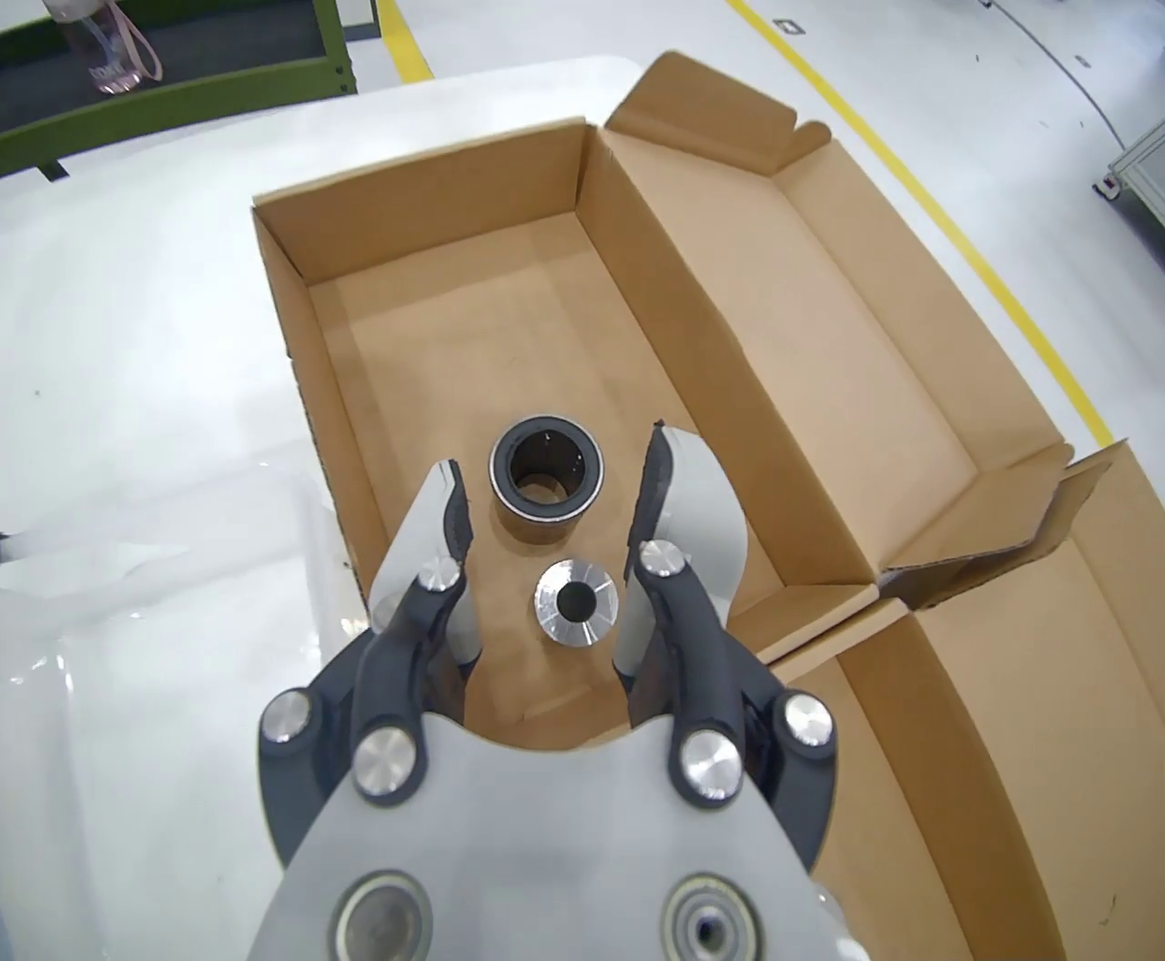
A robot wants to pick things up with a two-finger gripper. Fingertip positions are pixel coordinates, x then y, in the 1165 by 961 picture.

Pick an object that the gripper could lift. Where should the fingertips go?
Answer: [[471, 477], [615, 493]]

